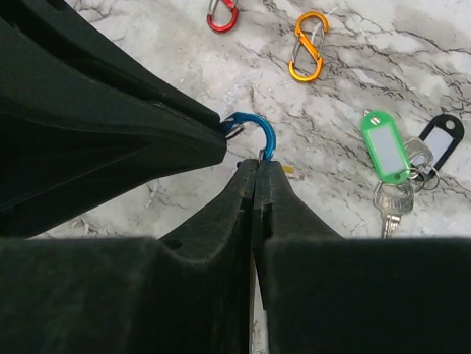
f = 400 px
To tow the orange carabiner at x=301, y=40 farther from the green tag at x=381, y=133, which way should the robot drag it, left or right? Answer in JSON. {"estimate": "left"}
In the camera view, does sliding the green tag at x=381, y=133 away from the orange carabiner mean moving it left or right? Answer in JSON. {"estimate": "right"}
If you index the photo as a matrix with rows counted from the top, does the orange carabiner sit in a later row than the green tag at x=381, y=133? Answer in JSON. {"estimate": "no"}
